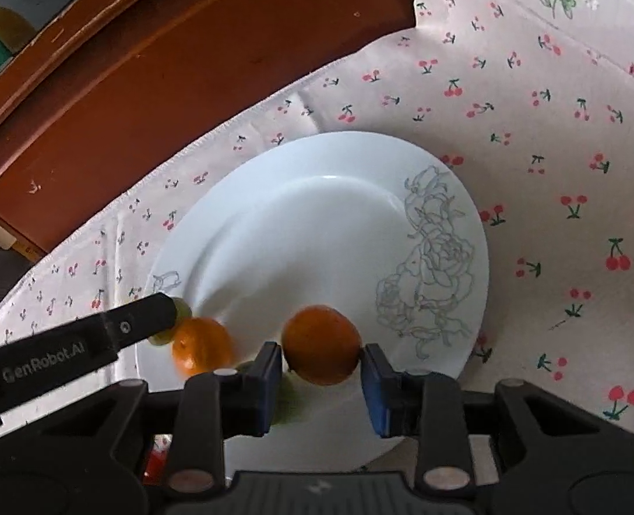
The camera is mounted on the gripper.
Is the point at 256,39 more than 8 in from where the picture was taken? yes
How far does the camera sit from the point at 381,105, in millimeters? 282 mm
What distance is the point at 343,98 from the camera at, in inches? 11.9 in
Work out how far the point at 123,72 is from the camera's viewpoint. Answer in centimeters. 28.3 cm
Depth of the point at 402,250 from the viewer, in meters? 0.212 m
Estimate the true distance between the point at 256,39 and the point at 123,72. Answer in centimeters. 10.5 cm
